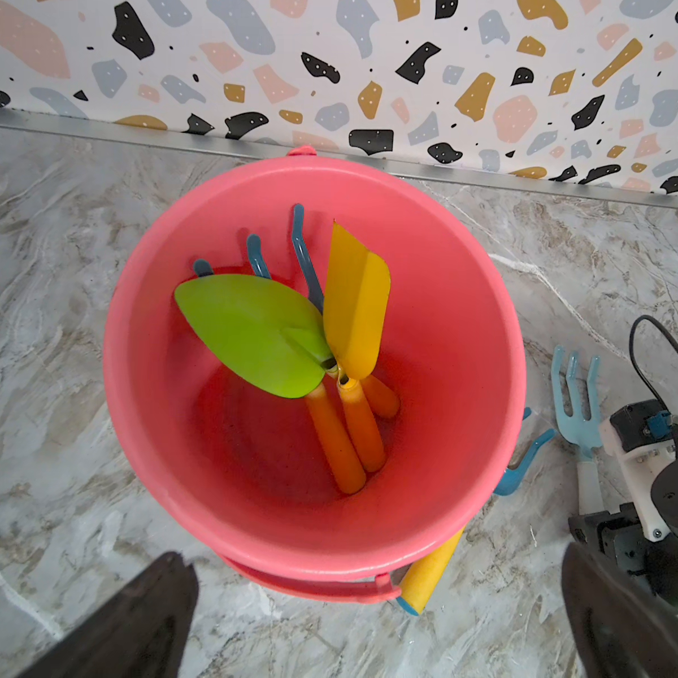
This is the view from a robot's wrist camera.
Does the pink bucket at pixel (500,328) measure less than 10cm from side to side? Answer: No.
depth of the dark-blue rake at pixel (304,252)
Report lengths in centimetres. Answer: Approximately 25.6cm.
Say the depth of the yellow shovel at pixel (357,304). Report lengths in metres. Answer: 0.221m from the camera.
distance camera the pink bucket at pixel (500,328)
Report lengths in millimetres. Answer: The pink bucket at pixel (500,328) sits about 222mm away.
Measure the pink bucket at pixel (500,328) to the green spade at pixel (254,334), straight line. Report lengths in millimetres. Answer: 144mm or so.
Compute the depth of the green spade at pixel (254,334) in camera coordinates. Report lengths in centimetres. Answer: Around 22.5cm.
